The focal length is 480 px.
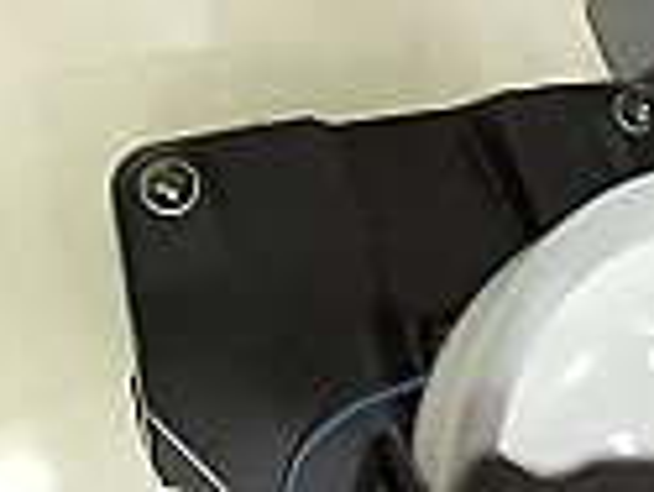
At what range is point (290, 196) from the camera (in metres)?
0.46

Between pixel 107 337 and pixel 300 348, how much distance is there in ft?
1.28

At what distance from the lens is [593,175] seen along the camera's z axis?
0.53 meters

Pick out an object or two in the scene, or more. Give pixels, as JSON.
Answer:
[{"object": "white bowl", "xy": [630, 353]}]

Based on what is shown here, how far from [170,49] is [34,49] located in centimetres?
20.0

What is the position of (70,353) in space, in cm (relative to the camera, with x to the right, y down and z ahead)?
(-35.7, 15.0, 66.6)

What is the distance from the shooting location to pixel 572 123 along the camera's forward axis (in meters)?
0.55

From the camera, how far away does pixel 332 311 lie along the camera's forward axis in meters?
0.43

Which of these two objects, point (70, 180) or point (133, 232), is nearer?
point (133, 232)

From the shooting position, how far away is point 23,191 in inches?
27.35

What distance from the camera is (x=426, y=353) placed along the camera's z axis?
38.1 cm

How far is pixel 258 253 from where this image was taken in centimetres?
44.0

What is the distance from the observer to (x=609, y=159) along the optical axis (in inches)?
21.37

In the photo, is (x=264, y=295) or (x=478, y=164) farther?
(x=478, y=164)

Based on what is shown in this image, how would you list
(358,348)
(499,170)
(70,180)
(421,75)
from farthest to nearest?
(421,75) > (70,180) > (499,170) > (358,348)

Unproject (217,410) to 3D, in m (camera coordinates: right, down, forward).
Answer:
(-0.091, 0.138, 0.397)

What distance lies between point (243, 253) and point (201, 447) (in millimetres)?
167

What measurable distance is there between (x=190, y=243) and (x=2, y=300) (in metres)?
0.41
